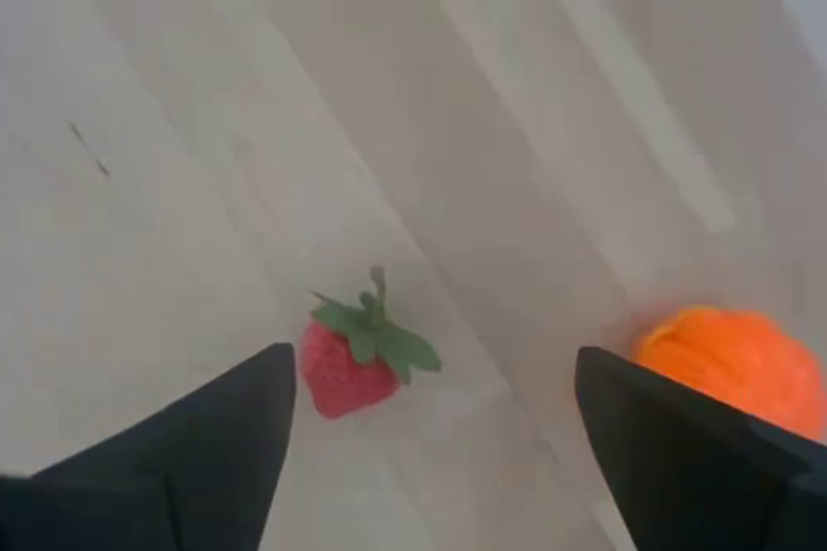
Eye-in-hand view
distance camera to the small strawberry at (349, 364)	155 mm
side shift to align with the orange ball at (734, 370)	82 mm right
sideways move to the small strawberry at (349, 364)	23 mm left
